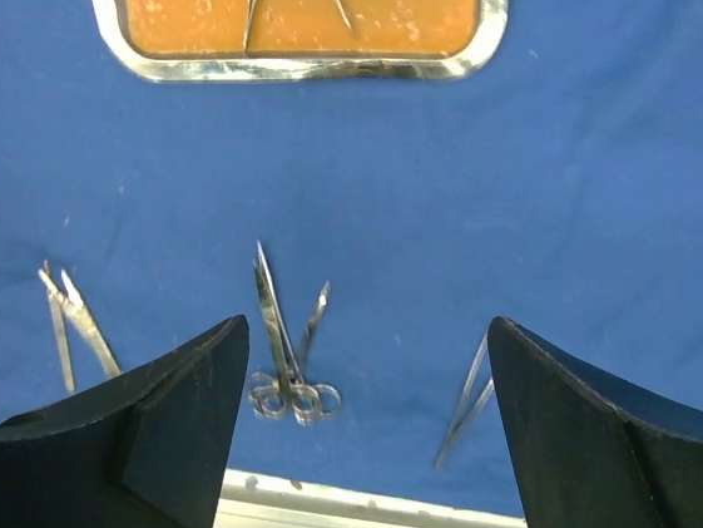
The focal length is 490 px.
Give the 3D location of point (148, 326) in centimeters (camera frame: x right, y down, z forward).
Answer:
(-16.6, 5.2, 41.0)

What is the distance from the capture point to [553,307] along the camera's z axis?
353 mm

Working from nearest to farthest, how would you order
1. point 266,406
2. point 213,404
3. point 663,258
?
point 213,404 → point 663,258 → point 266,406

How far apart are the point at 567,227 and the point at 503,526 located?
0.912 feet

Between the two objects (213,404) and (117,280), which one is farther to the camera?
(117,280)

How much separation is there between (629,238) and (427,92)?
0.559 ft

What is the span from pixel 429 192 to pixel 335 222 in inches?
2.78

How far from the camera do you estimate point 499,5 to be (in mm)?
291

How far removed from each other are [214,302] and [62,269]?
129 mm

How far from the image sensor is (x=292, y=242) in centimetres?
36.8

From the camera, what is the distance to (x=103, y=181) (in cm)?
37.4

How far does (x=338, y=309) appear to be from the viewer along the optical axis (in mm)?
379

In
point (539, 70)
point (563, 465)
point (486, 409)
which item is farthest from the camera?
point (486, 409)

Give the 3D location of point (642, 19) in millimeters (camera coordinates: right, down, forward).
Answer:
(176, -148, 288)

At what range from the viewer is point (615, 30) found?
0.959 ft

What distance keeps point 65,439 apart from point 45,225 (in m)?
0.39

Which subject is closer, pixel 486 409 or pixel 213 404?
pixel 213 404

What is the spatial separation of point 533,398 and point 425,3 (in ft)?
0.90

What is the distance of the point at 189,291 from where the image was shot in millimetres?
393

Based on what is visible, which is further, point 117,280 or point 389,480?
point 389,480

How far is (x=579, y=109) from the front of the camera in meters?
0.31

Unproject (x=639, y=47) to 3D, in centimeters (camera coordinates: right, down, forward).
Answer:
(17.7, -13.3, 29.3)

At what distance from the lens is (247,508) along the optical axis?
466 mm
